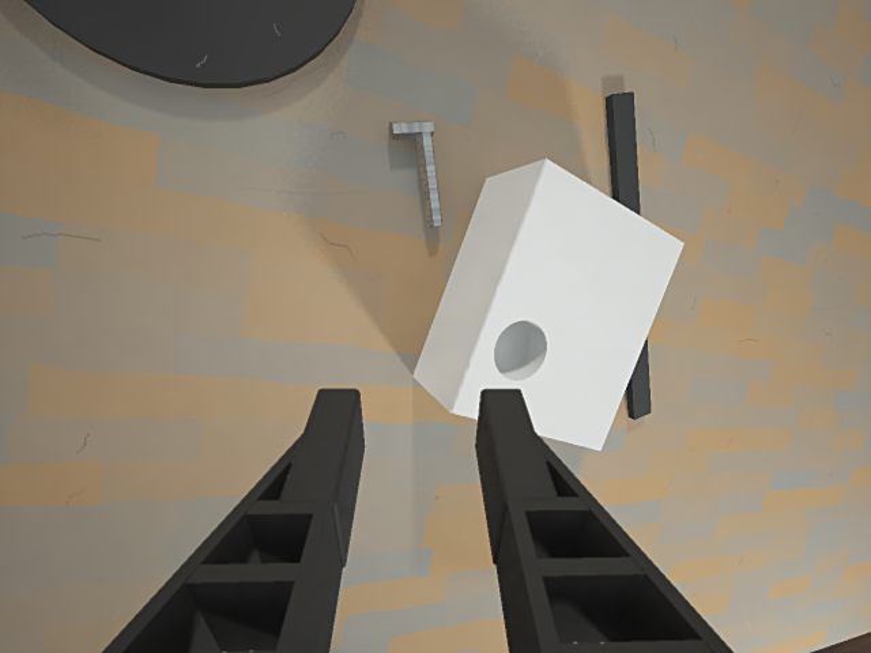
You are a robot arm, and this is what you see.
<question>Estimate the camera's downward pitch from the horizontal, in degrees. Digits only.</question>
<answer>67</answer>
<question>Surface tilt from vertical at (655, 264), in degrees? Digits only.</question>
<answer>90</answer>
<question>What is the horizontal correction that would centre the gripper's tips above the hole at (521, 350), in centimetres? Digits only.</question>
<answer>3.9</answer>
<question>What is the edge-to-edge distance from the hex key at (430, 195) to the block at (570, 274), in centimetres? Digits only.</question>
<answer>1.0</answer>
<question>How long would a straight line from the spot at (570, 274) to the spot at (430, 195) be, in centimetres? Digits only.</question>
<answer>5.3</answer>
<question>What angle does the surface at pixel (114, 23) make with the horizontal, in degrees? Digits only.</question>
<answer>0</answer>
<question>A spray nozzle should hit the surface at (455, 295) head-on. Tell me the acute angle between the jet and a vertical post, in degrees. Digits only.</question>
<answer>90</answer>
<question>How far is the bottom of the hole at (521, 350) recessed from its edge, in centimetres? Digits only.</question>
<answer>1.0</answer>
